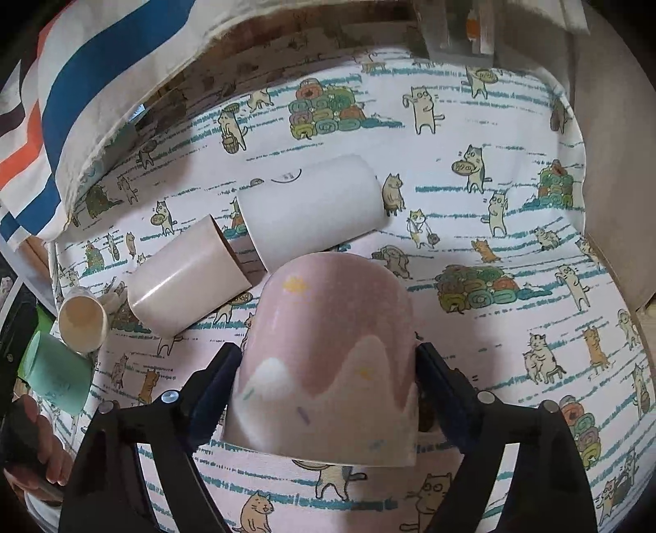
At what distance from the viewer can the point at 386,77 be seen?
17.7 cm

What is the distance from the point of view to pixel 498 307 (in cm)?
16.1

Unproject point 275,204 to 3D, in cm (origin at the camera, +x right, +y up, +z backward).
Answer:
(-3.9, 5.4, -17.9)

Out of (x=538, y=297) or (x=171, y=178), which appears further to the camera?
(x=171, y=178)

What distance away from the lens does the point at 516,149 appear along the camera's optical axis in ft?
0.632

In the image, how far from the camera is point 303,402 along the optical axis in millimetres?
74

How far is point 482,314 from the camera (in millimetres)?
162

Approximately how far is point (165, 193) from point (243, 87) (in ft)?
0.566

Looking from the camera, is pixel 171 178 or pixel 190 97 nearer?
pixel 171 178

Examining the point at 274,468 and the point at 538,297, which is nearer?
the point at 274,468

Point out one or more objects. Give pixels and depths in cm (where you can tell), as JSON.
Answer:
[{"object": "cream cup", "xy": [82, 320]}, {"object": "white cup", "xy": [312, 213], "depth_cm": 18.6}, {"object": "beige cup", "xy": [185, 283], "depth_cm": 17.7}, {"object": "mint cup", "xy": [53, 373]}]

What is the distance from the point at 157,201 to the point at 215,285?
200mm

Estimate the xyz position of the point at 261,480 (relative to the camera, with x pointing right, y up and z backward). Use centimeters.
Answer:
(-4.2, -12.8, -11.6)

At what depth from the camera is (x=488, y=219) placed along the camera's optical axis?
0.234m

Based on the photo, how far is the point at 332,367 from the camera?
0.267 ft

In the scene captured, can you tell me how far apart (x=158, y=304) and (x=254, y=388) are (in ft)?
0.480

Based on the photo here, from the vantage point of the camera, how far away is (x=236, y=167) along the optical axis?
252mm

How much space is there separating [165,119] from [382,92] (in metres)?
0.335
